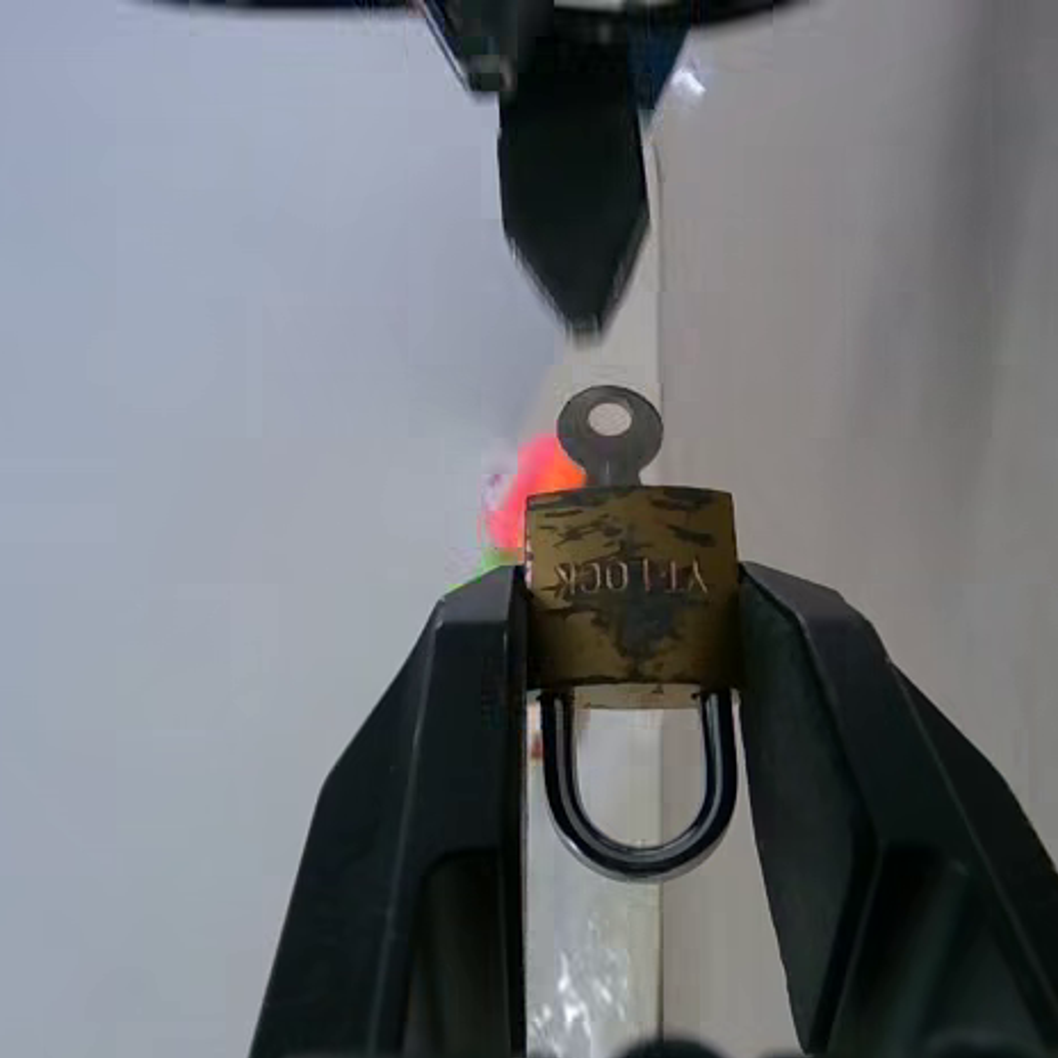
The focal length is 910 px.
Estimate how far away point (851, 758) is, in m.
0.066
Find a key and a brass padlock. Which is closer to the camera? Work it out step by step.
Key: pixel (612, 427), depth ≈ 11.2 cm
Brass padlock: pixel (630, 591), depth ≈ 8.8 cm
Depths: 8.8 < 11.2
Answer: brass padlock
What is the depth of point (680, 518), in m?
0.094
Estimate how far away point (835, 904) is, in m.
0.066
